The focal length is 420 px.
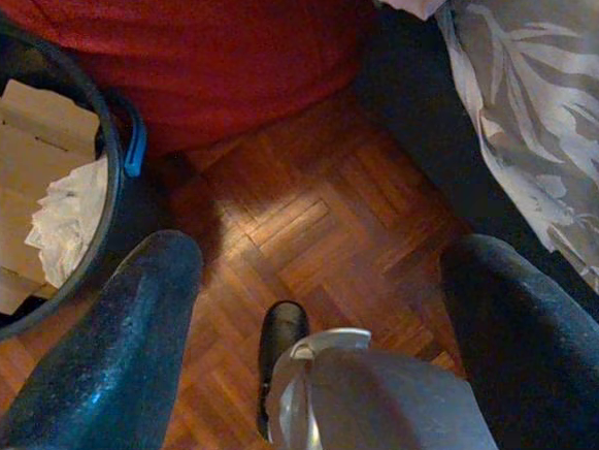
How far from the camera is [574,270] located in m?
0.448

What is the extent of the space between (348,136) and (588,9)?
0.392m

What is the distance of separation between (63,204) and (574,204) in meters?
0.537

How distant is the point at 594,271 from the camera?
1.379 feet

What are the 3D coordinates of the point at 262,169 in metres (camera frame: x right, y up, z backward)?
(-0.060, 0.085, -0.645)

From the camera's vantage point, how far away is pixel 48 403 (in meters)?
0.053

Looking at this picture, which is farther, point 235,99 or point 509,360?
point 235,99

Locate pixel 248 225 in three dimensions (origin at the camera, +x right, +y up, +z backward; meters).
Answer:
(-0.079, -0.001, -0.635)

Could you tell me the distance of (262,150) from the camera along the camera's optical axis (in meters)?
0.648

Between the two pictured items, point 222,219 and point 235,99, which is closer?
point 235,99

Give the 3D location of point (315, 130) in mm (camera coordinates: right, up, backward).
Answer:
(24, 148, -655)

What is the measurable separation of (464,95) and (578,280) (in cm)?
24.0

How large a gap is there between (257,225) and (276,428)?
0.377 m

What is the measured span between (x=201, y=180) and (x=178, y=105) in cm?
15.8

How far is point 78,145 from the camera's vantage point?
45.4 centimetres

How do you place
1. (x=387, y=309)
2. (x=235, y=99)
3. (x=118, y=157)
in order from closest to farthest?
(x=118, y=157)
(x=235, y=99)
(x=387, y=309)

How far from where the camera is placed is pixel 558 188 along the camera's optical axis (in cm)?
39.5

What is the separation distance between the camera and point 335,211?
25.27 inches

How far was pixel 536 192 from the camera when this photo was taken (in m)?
0.416

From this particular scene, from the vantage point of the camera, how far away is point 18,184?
18.99 inches

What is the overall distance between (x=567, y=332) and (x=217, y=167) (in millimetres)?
611

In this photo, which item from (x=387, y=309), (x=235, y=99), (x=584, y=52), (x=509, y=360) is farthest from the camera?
(x=387, y=309)

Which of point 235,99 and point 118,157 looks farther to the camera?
point 235,99
